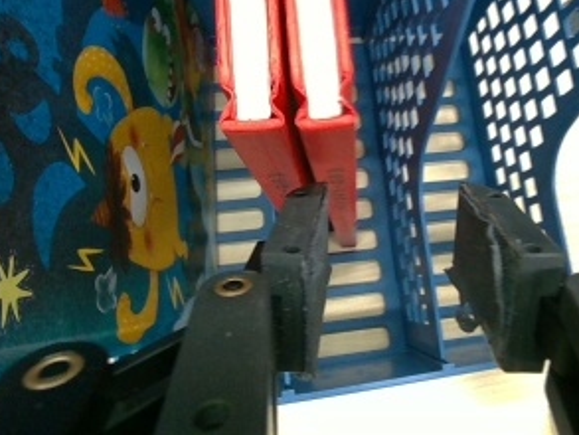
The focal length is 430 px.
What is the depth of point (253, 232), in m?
0.314
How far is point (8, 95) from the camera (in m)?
0.119
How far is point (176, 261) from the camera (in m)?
0.230
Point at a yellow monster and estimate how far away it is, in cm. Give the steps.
Position in the image: (135, 212)
Edges: (117, 62), (156, 318)
Size in the image = sqrt((156 - 117)^2 + (318 - 62)^2) = 259 px
Physical size: about 11.6 cm
Distance = focal length * physical size / size in the image = 430 * 11.6 / 259 = 19.3 cm
